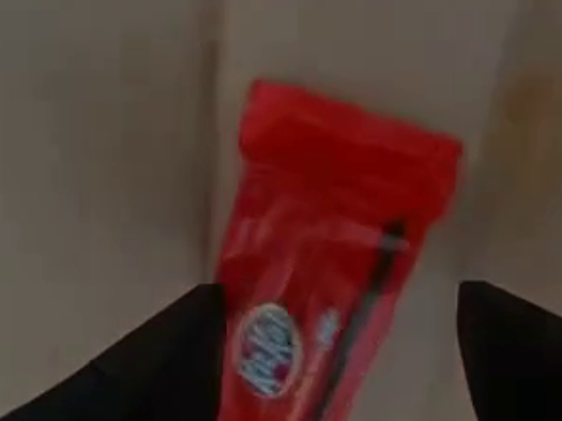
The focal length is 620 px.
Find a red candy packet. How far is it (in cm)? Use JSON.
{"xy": [345, 189], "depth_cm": 10.8}
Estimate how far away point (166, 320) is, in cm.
8.8
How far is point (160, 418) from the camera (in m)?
0.071
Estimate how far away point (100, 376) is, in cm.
7.2
